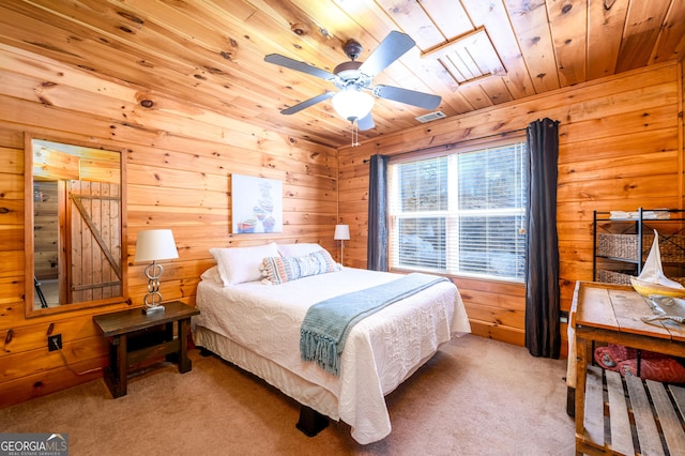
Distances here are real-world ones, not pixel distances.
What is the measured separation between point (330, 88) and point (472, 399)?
2.74m

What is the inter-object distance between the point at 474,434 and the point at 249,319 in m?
1.66

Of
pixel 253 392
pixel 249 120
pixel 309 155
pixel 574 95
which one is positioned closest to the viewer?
pixel 253 392

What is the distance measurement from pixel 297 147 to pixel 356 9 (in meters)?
2.44

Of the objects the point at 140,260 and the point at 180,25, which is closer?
the point at 180,25

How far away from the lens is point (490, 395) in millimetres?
2131

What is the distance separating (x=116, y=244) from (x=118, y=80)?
1.39 m

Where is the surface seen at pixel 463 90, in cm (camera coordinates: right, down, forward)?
(113, -128, 273)

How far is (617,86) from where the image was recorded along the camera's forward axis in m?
2.48

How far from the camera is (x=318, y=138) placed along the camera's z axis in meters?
4.10

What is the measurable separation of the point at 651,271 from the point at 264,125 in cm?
364

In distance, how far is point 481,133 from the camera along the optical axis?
319 centimetres

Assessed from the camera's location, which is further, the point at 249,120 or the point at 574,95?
the point at 249,120

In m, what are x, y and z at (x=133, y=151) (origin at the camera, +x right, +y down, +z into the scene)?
(-1.85, -0.68, 2.60)

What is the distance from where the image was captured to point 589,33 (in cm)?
192

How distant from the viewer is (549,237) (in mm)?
2695

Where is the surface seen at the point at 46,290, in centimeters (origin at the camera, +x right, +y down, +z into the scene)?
(-220, 47, 218)

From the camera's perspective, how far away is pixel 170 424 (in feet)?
6.07

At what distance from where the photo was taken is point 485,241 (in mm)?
3256

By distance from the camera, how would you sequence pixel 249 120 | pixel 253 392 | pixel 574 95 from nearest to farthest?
pixel 253 392, pixel 574 95, pixel 249 120

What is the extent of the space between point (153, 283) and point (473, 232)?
3.23 m

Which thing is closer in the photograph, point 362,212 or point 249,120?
point 249,120

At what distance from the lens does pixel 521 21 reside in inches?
71.2
